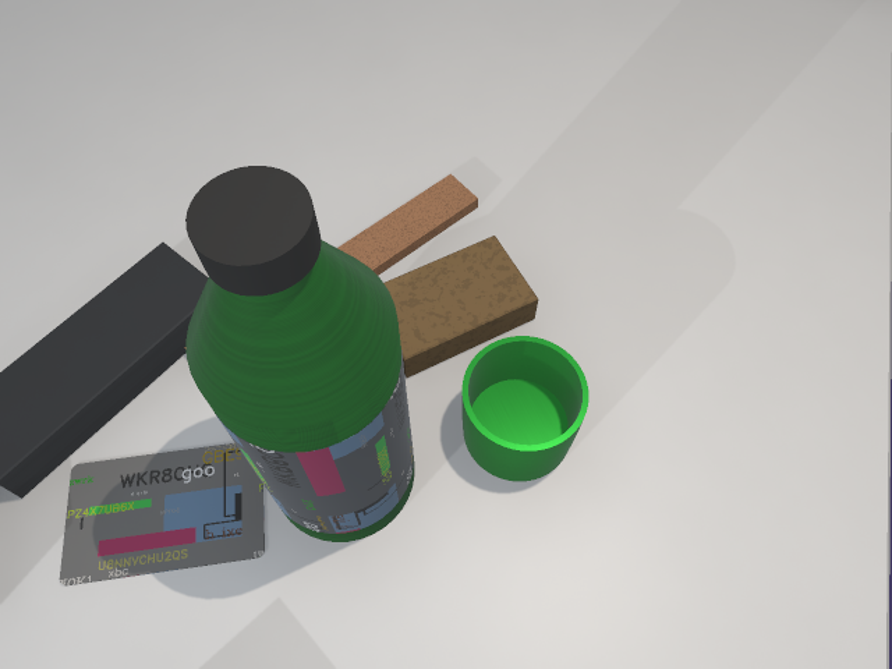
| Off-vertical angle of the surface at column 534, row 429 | 90° |
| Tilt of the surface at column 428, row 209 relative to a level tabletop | 0° |
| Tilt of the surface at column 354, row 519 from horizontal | 90° |
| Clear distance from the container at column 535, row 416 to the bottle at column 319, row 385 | 23 millimeters |
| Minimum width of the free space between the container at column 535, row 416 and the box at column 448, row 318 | 21 millimeters |
